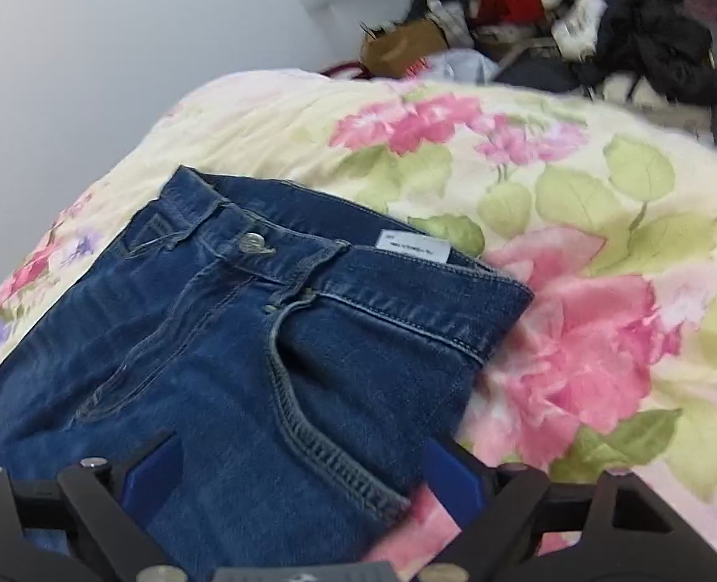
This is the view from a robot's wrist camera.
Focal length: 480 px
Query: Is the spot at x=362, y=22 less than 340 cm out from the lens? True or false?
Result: true
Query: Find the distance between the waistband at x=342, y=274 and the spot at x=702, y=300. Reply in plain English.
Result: ~18.5 cm
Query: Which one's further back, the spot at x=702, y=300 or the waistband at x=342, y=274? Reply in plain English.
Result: That would be the waistband at x=342, y=274.
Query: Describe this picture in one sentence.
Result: A gripper is held over a pair of blue jeans lying on a floral bedspread, with a pile of assorted items in the background.
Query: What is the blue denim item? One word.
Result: Jeans
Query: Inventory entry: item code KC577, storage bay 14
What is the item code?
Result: The item code is KC577.
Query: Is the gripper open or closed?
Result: The gripper is open.
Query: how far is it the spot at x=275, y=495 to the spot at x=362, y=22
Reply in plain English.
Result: About 218.1 cm, straight-line.
